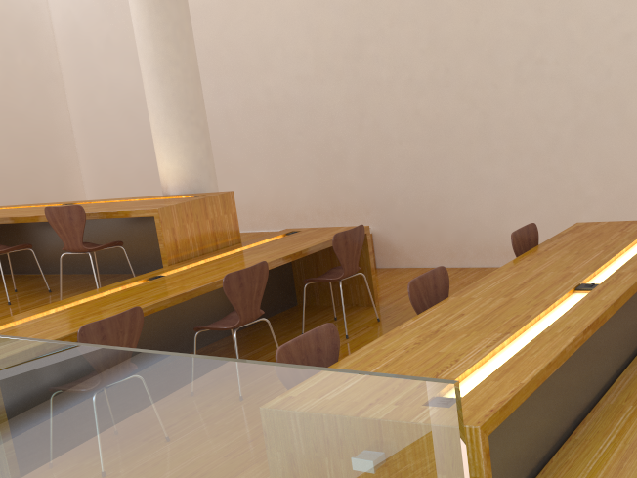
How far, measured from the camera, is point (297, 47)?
312 inches

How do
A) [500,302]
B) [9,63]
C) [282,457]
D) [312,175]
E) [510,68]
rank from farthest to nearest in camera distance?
[9,63], [312,175], [510,68], [500,302], [282,457]

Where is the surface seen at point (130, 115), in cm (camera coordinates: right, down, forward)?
(-194, -127, 927)

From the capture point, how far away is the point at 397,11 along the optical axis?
729 centimetres

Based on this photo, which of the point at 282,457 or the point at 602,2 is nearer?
the point at 282,457

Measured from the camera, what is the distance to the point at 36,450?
354 cm

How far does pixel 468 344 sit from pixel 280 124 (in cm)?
539

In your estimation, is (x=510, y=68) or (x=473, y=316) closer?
(x=473, y=316)

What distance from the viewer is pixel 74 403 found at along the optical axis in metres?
3.30

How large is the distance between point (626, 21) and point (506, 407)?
4638mm

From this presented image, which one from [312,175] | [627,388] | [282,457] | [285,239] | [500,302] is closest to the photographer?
[282,457]

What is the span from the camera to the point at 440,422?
2250 mm

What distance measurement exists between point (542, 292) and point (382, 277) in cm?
381

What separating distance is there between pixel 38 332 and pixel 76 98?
585cm

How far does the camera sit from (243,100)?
839cm

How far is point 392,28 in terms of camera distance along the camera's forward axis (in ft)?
24.1

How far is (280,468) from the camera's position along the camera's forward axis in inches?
105

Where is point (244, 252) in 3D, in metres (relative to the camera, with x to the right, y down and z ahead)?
(-0.49, 0.09, 5.90)

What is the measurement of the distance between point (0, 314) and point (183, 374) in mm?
3721

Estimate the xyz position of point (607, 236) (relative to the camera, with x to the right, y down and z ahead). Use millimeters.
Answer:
(1613, -19, 4741)

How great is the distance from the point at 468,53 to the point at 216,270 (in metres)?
2.98

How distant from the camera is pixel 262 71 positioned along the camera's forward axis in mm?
8199

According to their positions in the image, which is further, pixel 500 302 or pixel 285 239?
pixel 285 239
